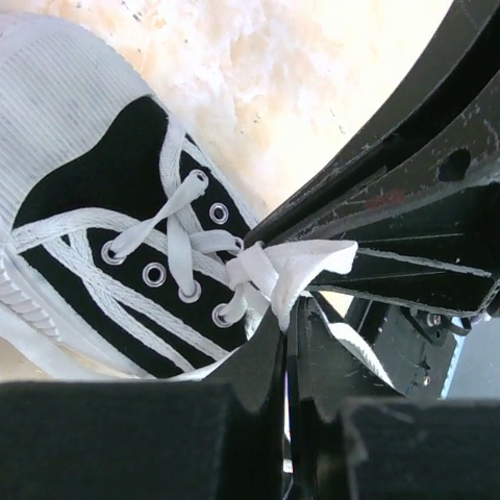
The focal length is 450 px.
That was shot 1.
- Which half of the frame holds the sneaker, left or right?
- left
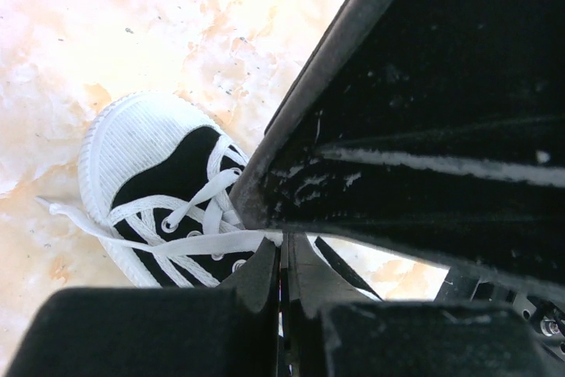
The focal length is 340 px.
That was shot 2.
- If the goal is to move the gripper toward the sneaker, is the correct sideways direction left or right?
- left
